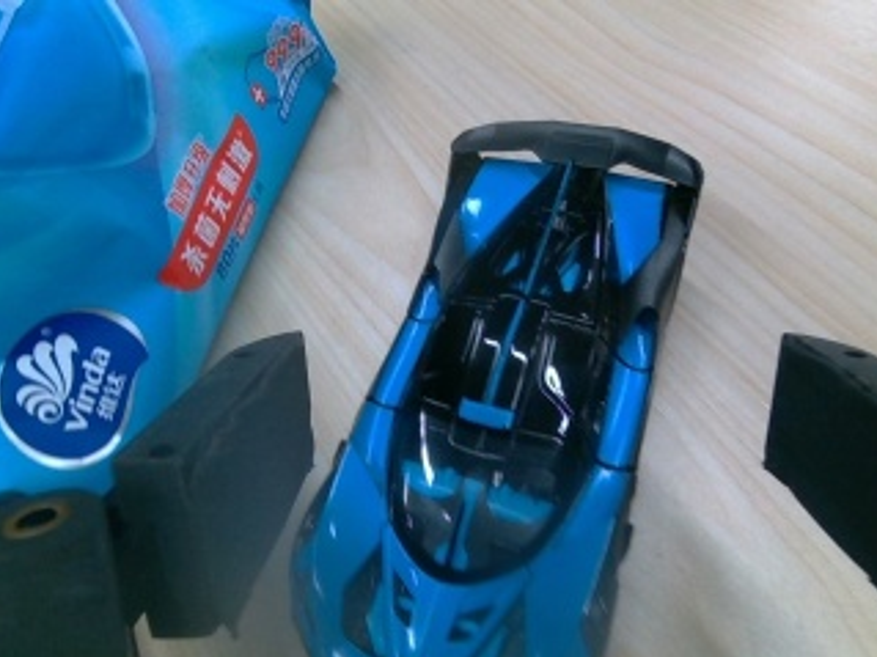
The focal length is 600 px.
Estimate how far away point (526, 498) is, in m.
0.123
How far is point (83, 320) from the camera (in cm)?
14.1
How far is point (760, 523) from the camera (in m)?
0.138
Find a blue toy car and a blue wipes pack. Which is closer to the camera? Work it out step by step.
Blue toy car: at (463, 537), depth: about 12.2 cm
Blue wipes pack: at (108, 116), depth: about 14.5 cm
Depths: 12.2 < 14.5
Answer: blue toy car
